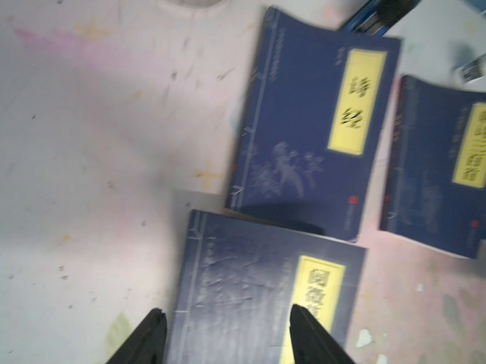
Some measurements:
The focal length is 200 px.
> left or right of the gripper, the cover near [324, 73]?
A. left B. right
B.
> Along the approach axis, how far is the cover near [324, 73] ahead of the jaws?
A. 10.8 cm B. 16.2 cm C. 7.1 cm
B.
